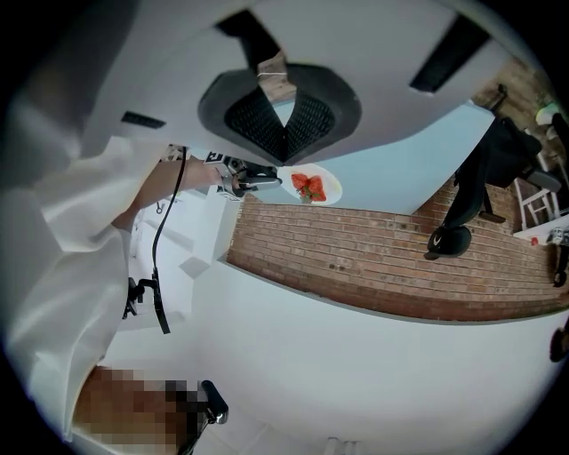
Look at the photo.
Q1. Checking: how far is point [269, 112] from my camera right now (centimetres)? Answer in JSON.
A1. {"answer_cm": 8.3}

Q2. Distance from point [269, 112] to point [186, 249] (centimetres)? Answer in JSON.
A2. {"answer_cm": 202.4}

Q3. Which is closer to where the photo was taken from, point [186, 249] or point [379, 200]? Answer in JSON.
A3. {"answer": "point [379, 200]"}

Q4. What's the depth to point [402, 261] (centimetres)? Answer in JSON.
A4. {"answer_cm": 70.4}

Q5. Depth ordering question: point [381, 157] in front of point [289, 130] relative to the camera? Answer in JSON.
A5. {"answer": false}

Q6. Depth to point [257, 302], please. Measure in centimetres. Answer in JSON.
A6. {"answer_cm": 95.7}

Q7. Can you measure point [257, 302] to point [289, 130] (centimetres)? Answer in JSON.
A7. {"answer_cm": 110.4}

